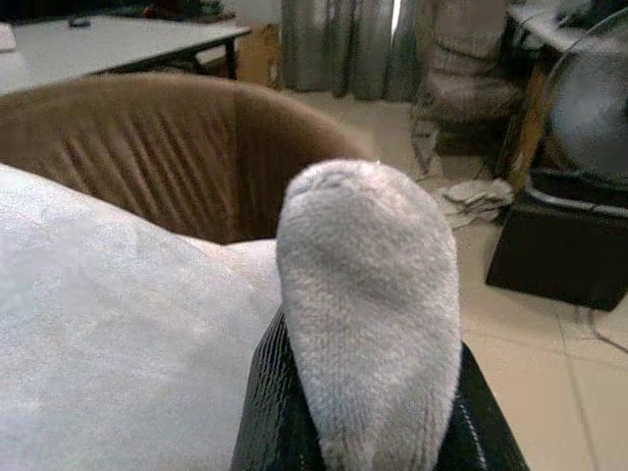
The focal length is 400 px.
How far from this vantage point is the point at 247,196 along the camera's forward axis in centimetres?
83.8

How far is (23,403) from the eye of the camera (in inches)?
4.74

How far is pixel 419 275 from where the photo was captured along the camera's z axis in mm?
58

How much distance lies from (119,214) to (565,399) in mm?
1113

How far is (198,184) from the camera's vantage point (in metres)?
0.795

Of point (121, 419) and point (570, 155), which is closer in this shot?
point (121, 419)

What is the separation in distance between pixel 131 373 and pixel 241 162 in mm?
721

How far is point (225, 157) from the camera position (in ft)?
2.668

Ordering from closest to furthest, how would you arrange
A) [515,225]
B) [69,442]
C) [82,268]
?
[69,442]
[82,268]
[515,225]

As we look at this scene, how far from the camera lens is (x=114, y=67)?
89.6cm

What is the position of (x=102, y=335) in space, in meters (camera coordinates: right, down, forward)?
(-0.073, 0.036, 0.138)

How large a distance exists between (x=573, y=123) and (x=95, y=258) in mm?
1178

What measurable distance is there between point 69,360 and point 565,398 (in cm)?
112.6

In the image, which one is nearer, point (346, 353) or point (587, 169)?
point (346, 353)

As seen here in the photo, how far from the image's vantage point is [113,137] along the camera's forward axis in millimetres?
720

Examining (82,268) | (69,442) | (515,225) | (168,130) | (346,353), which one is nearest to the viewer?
(346,353)

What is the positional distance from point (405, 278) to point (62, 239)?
0.149m

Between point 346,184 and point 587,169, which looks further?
point 587,169

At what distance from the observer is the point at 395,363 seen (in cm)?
5.8

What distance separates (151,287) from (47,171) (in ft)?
2.074

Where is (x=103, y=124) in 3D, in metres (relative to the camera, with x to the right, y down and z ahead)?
(-0.378, -0.195, 0.715)

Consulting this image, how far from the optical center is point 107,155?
71.0 centimetres

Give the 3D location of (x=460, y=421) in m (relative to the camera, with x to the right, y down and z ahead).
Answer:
(0.023, 0.030, 0.063)
